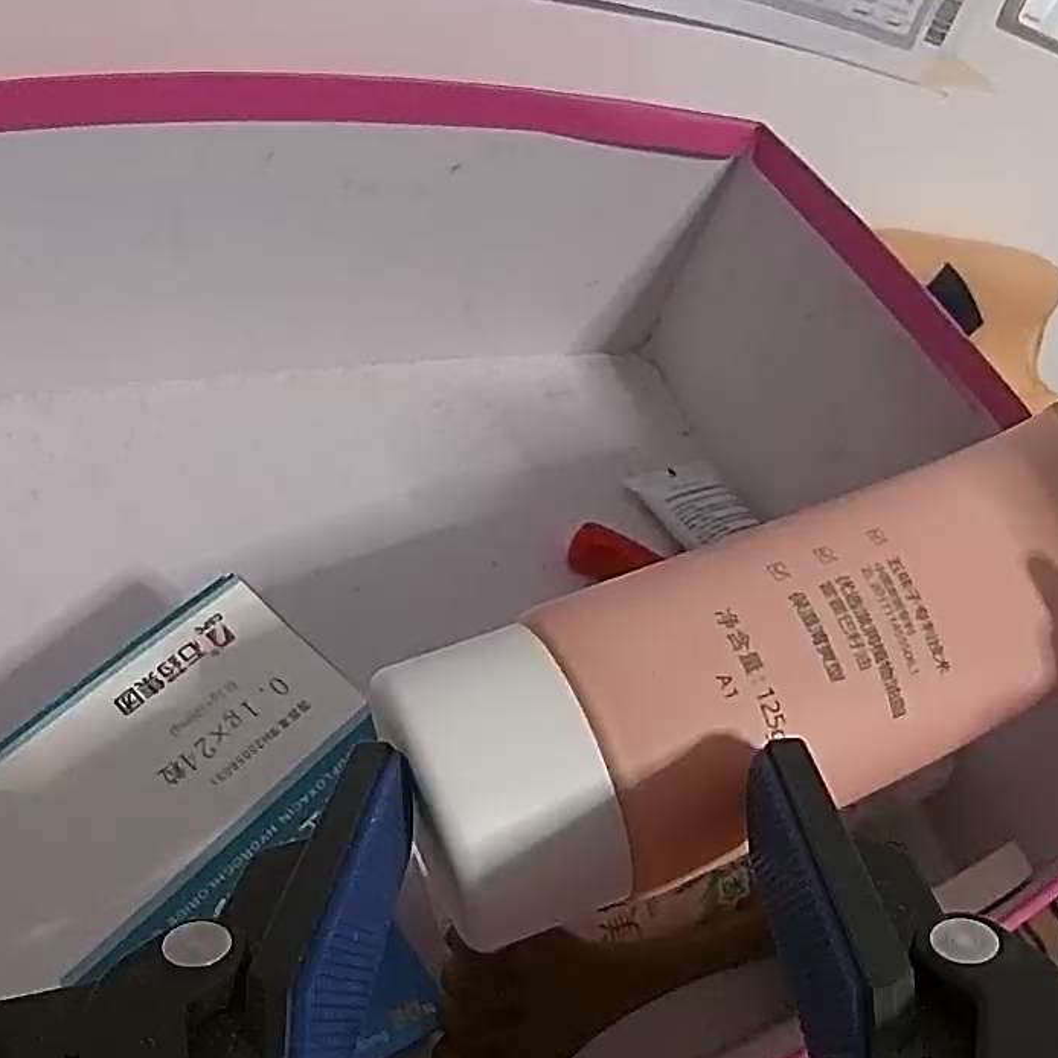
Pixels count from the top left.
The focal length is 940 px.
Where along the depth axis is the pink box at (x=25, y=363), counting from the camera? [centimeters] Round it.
24 cm
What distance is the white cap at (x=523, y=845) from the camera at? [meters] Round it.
0.11 m
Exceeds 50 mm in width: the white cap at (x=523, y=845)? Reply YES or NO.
NO
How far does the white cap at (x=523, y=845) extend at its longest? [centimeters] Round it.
4 cm
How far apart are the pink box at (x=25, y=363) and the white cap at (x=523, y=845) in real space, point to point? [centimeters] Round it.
22 cm
